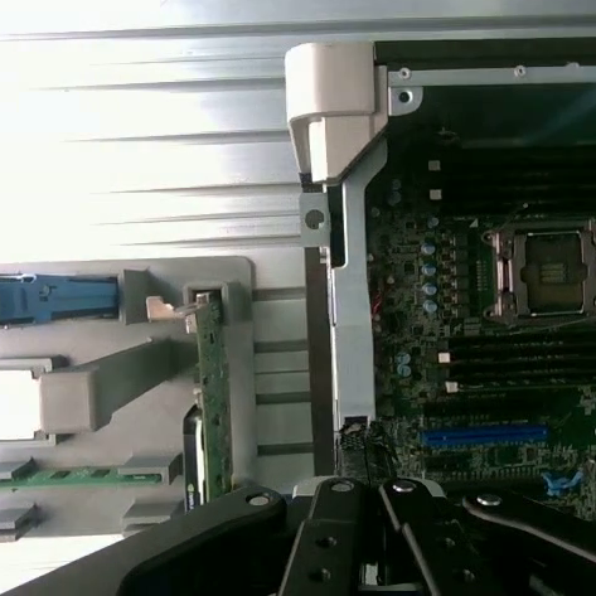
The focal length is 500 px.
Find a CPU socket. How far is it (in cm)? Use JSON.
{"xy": [552, 265], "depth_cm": 36.1}
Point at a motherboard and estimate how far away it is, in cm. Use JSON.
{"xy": [552, 296], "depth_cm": 36.1}
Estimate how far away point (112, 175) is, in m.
0.37
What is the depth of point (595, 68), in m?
0.21
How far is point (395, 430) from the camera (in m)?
0.36
